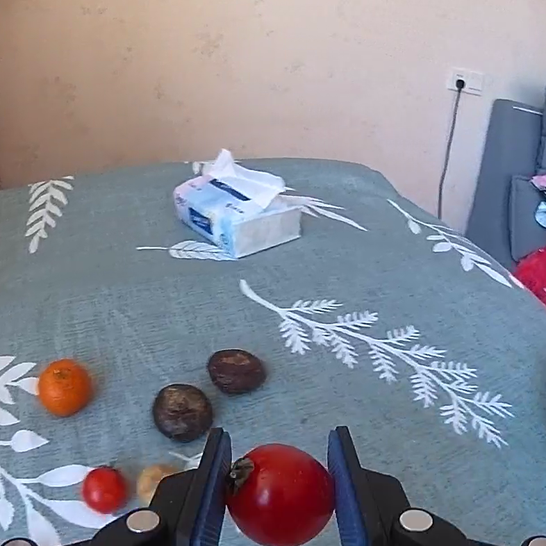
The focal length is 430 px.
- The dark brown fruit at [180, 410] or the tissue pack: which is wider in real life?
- the tissue pack
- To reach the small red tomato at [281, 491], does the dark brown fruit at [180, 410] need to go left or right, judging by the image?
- right
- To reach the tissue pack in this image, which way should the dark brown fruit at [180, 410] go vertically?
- up
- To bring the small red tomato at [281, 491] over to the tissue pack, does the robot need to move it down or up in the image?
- up
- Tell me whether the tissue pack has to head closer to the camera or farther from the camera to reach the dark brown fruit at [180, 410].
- closer
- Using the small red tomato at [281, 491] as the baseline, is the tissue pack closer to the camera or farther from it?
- farther
